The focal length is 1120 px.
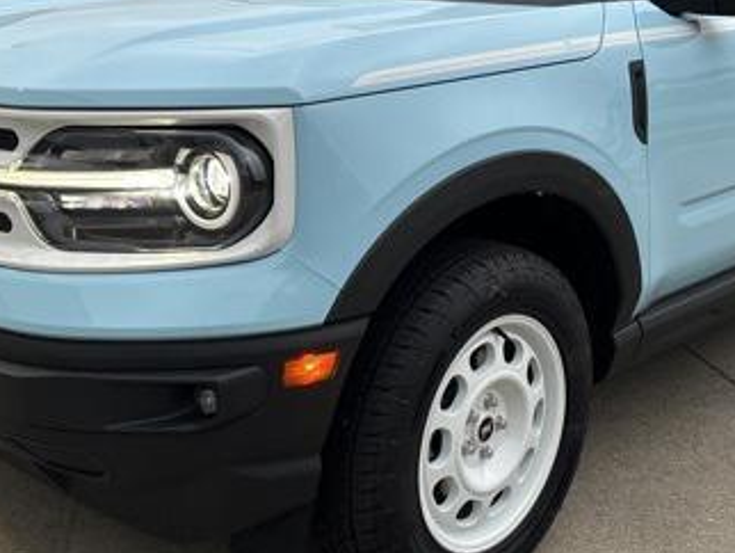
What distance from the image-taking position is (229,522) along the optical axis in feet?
7.08

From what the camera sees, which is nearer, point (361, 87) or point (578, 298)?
point (361, 87)

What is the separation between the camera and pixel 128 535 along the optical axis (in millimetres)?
2991

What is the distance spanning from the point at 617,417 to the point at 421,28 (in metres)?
1.83

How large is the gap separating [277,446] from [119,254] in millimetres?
463

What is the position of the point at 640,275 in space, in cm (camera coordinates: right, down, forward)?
(71, 0, 292)

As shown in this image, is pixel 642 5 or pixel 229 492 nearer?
pixel 229 492

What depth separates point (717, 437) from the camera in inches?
139

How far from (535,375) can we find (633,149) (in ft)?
2.02

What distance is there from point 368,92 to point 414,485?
837mm

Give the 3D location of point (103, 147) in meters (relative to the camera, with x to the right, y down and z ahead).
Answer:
(-0.48, -0.23, 2.02)

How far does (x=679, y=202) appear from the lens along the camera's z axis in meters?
3.01

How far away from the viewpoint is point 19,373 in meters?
2.03

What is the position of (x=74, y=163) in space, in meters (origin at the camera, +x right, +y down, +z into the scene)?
(-0.54, -0.21, 2.04)

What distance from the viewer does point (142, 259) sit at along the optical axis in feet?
6.61

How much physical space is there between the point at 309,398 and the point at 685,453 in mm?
1725

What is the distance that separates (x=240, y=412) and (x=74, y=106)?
2.05 feet

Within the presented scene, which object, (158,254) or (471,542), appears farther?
(471,542)

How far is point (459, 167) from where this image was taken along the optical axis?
2.31 meters

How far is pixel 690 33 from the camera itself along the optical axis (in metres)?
2.93

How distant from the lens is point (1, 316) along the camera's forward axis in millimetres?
2063
